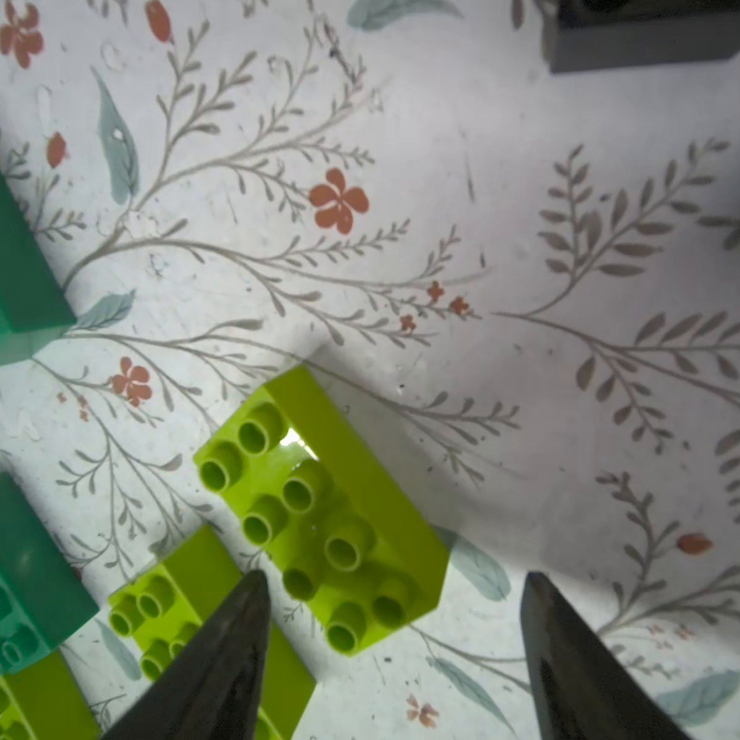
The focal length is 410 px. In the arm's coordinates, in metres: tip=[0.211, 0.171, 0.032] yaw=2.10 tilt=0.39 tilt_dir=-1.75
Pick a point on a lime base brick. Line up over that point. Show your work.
Lime base brick: at (320, 504)
Going straight down, the gripper lands at: (403, 586)
Gap right in the picture ≈ -0.021 m
Gap up in the picture ≈ 0.017 m
Picture right, in the arm's axes = (cos(yaw), sin(yaw)) = (cos(2.10), sin(2.10)) = (-0.505, 0.863)
Picture up, in the arm's axes = (-sin(yaw), cos(yaw)) = (-0.863, -0.505)
Move = gap right × picture right + gap up × picture up = -0.021 × (-0.505, 0.863) + 0.017 × (-0.863, -0.505) = (-0.004, -0.027) m
Goal = tip + move = (0.211, 0.171) + (-0.004, -0.027) = (0.207, 0.144) m
Length of the move = √((-0.004)² + (-0.027)²) = 0.027 m
Already lined up (within 0.02 m)? 0.027 ≥ 0.02, so no
